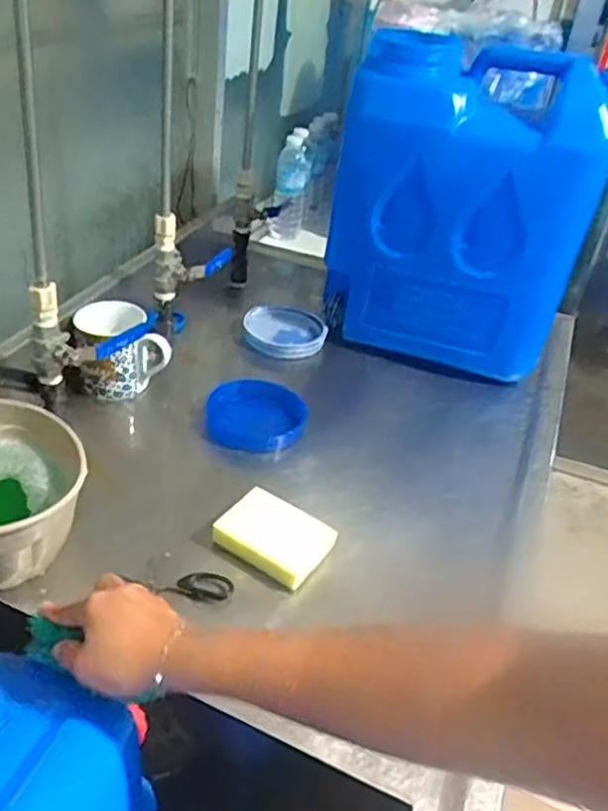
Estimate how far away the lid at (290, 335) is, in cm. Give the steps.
Opposite edges: (242, 326), (328, 333)
Real size ≈ 12.9 cm
Size in pixels = √((328 - 242)² + (333 - 326)²) = 86 px
Focal length ≈ 690 px
Distance = focal length × real size / size in pixels = 690 × 12.9 / 86 = 103.5 cm
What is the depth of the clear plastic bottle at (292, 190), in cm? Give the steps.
Opposite edges: (297, 127), (285, 240)
Real size ≈ 23.1 cm
Size in pixels = √((297 - 285)² + (240 - 127)²) = 114 px
Distance = focal length × real size / size in pixels = 690 × 23.1 / 114 = 139.8 cm
